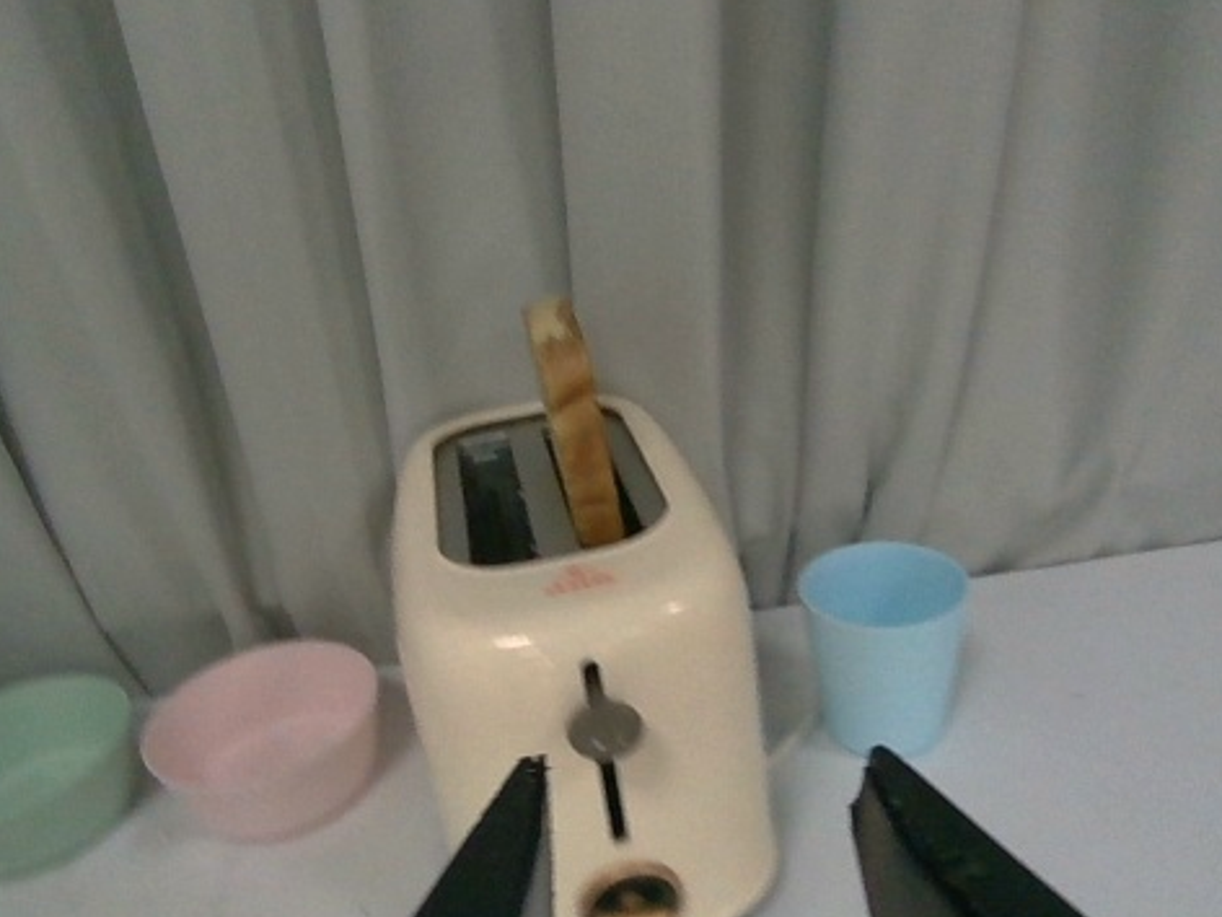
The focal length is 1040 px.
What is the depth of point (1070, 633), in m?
0.557
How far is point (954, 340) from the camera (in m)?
0.510
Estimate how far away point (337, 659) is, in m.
0.550
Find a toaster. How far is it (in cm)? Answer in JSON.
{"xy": [604, 659], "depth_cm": 33.9}
